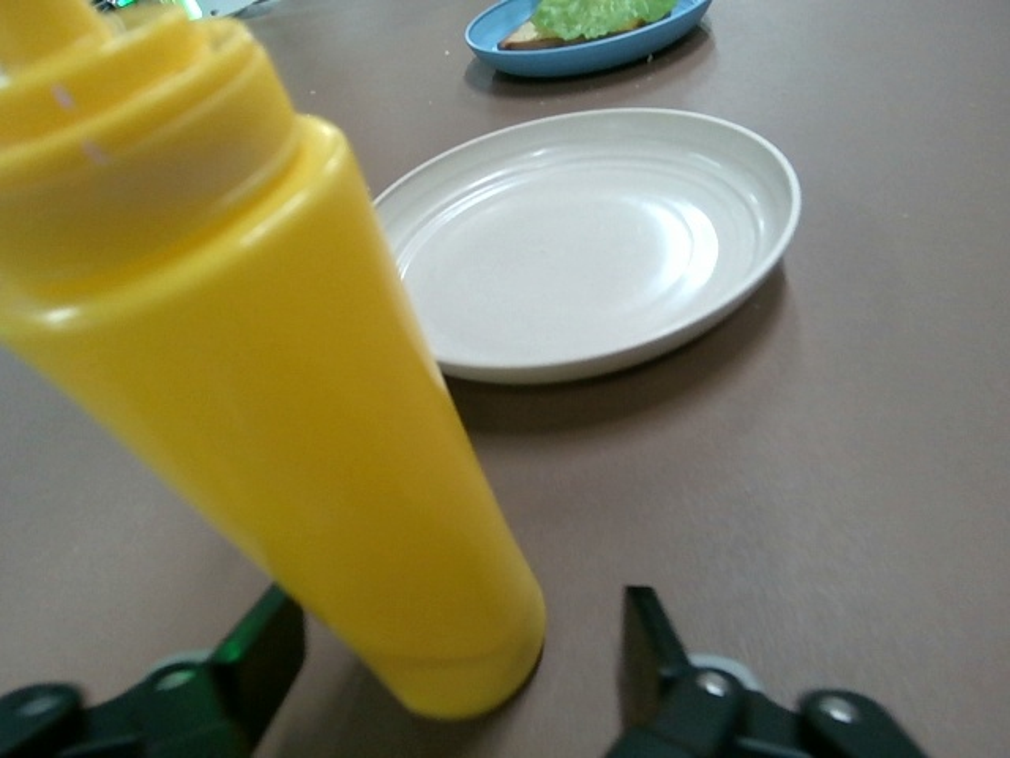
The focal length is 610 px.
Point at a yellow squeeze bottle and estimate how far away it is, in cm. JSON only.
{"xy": [201, 283], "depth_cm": 5.9}
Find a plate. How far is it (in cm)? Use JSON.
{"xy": [570, 245], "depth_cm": 28.1}
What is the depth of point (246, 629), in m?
0.126
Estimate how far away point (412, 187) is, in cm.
32.3
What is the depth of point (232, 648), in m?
0.120
